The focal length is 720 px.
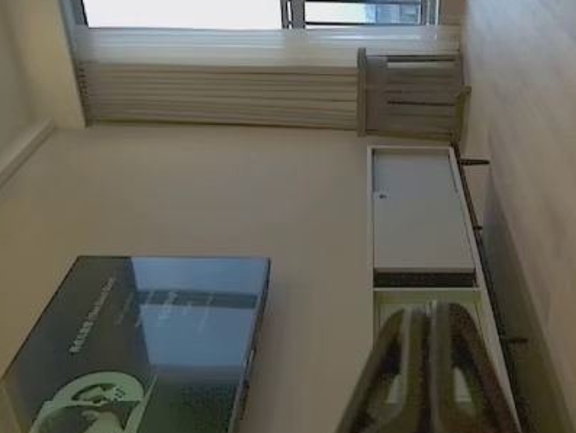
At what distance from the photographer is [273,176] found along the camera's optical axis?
3768 mm

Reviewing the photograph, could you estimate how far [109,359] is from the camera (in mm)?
2434

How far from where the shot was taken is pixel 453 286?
2.13 metres

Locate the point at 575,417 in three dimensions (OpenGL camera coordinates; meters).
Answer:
(0.723, -0.514, -1.734)

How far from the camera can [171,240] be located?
129.88 inches

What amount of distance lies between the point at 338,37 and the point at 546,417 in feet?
9.04

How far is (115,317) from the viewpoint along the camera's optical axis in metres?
2.61

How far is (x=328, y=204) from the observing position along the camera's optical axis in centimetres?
344.0

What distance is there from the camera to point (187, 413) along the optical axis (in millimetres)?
2171

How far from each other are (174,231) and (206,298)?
79.1 centimetres

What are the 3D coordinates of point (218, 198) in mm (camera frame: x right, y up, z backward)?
(-322, 82, -3618)

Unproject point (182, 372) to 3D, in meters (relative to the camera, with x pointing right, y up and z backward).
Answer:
(-0.314, -0.484, -2.322)

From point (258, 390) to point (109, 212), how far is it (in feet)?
5.04

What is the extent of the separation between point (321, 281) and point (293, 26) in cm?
213.1

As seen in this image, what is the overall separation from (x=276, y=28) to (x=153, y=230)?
1661mm

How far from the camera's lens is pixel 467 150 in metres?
3.64

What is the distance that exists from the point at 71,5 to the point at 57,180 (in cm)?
132.8

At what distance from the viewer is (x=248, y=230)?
10.907ft
